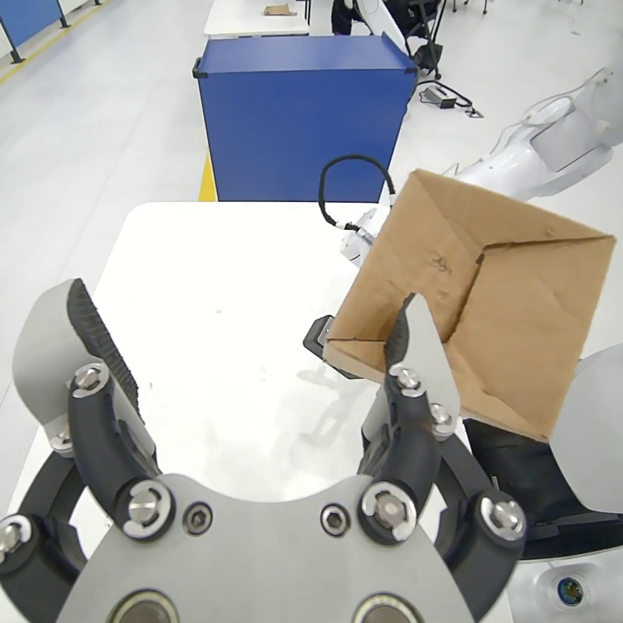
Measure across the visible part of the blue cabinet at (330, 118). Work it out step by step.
True span ≈ 61.9 cm
Edge pixels: (203, 118), (403, 118)
Span in the image = 403 - 203 = 200 px
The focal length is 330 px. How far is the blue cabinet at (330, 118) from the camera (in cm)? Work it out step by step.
Depth = focal length · true span / span in the image = 330 · 61.9 / 200 = 102.1 cm
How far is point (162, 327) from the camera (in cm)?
54.3
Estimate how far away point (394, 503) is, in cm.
6.1
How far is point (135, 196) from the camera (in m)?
1.86
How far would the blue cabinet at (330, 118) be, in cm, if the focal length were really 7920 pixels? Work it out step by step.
Depth = focal length · true span / span in the image = 7920 · 61.9 / 200 = 2451.2 cm
